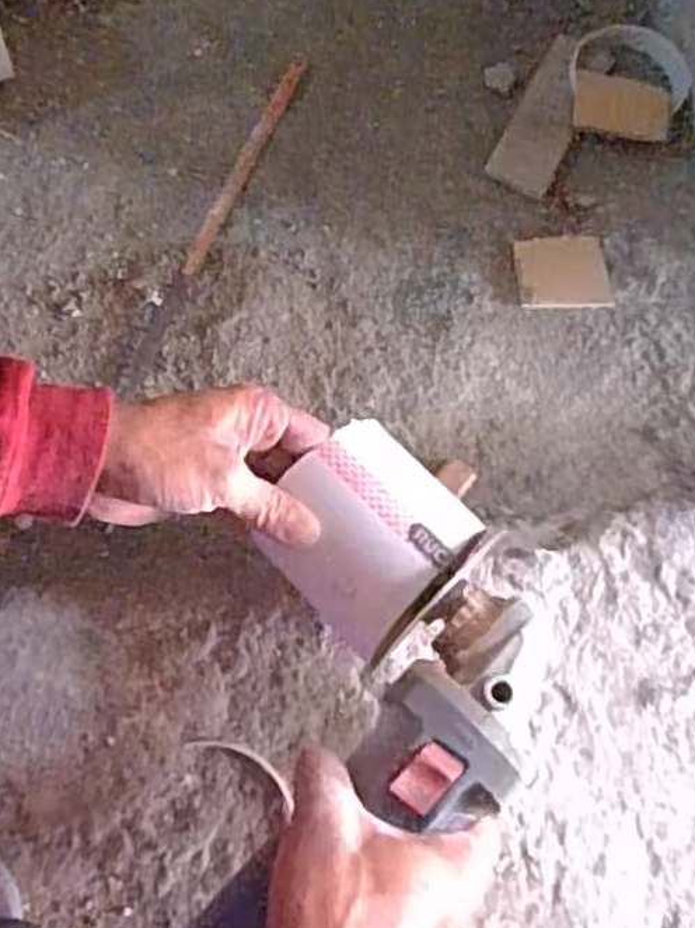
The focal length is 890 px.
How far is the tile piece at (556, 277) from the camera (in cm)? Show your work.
Opposite edges: (514, 272), (609, 273)
Actual size ~ 6.6 cm
Size in pixels = sqrt((609 - 514)**2 + (273 - 272)**2) = 95 px
Distance = focal length * actual size / size in pixels = 890 * 6.6 / 95 = 61.8 cm
